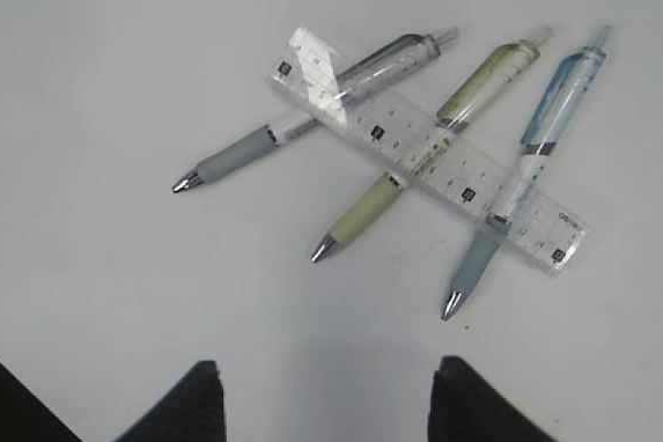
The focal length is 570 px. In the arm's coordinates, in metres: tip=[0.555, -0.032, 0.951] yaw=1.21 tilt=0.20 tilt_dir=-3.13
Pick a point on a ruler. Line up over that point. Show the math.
Ruler: at (463, 183)
Where the gripper would land: (342, 233)
Offset right in the picture ≈ 0.055 m
Offset up in the picture ≈ 0.024 m
Picture right, in the arm's axes = (cos(yaw), sin(yaw)) = (cos(1.21), sin(1.21)) = (0.353, 0.936)
Picture up, in the arm's axes = (-sin(yaw), cos(yaw)) = (-0.936, 0.353)
Move = offset right × picture right + offset up × picture up = 0.055 × (0.353, 0.936) + 0.024 × (-0.936, 0.353) = (-0.003, 0.060) m
Target = tip + move = (0.555, -0.032) + (-0.003, 0.060) = (0.552, 0.028) m
Distance to move = √((-0.003)² + 0.060²) = 0.060 m
Lined up before the move (within 0.02 m)? 0.060 ≥ 0.02, so no
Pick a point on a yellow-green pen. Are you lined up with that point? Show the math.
Yellow-green pen: at (365, 206)
Where the gripper would land: (342, 233)
Offset right in the picture ≈ 0.010 m
Offset up in the picture ≈ 0.012 m
Picture right, in the arm's axes = (cos(yaw), sin(yaw)) = (cos(1.21), sin(1.21)) = (0.353, 0.936)
Picture up, in the arm's axes = (-sin(yaw), cos(yaw)) = (-0.936, 0.353)
Move = offset right × picture right + offset up × picture up = 0.010 × (0.353, 0.936) + 0.012 × (-0.936, 0.353) = (-0.008, 0.014) m
Target = tip + move = (0.555, -0.032) + (-0.008, 0.014) = (0.547, -0.018) m
Distance to move = √((-0.008)² + 0.014²) = 0.016 m
Lined up (within 0.02 m)? 0.016 < 0.02, so yes
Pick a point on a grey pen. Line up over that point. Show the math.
Grey pen: at (260, 145)
Where the gripper would land: (342, 233)
Offset right in the picture ≈ -0.039 m
Offset up in the picture ≈ 0.041 m
Picture right, in the arm's axes = (cos(yaw), sin(yaw)) = (cos(1.21), sin(1.21)) = (0.353, 0.936)
Picture up, in the arm's axes = (-sin(yaw), cos(yaw)) = (-0.936, 0.353)
Move = offset right × picture right + offset up × picture up = -0.039 × (0.353, 0.936) + 0.041 × (-0.936, 0.353) = (-0.052, -0.022) m
Target = tip + move = (0.555, -0.032) + (-0.052, -0.022) = (0.503, -0.054) m
Distance to move = √((-0.052)² + (-0.022)²) = 0.056 m
Lined up before the move (within 0.02 m)? 0.056 ≥ 0.02, so no
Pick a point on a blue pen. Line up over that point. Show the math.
Blue pen: at (480, 249)
Where the gripper would land: (342, 233)
Offset right in the picture ≈ 0.065 m
Offset up in the picture ≈ -0.007 m
Picture right, in the arm's axes = (cos(yaw), sin(yaw)) = (cos(1.21), sin(1.21)) = (0.353, 0.936)
Picture up, in the arm's axes = (-sin(yaw), cos(yaw)) = (-0.936, 0.353)
Move = offset right × picture right + offset up × picture up = 0.065 × (0.353, 0.936) + (-0.007) × (-0.936, 0.353) = (0.029, 0.058) m
Target = tip + move = (0.555, -0.032) + (0.029, 0.058) = (0.584, 0.026) m
Distance to move = √(0.029² + 0.058²) = 0.065 m
Lined up before the move (within 0.02 m)? 0.065 ≥ 0.02, so no
